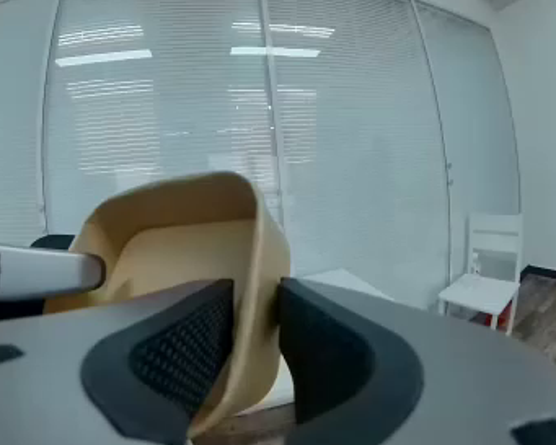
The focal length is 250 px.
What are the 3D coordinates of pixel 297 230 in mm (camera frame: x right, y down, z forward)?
(91, 40, 1167)

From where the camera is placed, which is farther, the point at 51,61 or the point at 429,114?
the point at 429,114

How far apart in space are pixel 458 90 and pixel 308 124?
3.971 ft

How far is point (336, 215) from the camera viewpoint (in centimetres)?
120.7

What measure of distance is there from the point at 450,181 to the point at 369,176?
640mm

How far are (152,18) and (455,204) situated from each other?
2.031 metres

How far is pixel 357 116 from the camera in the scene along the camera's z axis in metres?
1.158

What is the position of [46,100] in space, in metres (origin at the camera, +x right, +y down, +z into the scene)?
(-1.059, -0.494, 0.756)

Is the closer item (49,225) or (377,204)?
(49,225)

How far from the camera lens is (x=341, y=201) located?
3.946 feet

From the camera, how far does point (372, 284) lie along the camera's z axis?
1322 millimetres

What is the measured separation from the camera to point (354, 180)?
1203mm

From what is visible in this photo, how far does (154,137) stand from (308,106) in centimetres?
73.3

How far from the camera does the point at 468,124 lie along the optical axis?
4.532 feet

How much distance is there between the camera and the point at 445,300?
4.338ft

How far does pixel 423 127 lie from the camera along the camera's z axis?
1.272 metres

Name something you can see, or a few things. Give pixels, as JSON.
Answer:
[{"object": "container", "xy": [175, 242]}]

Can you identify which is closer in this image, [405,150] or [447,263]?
[405,150]
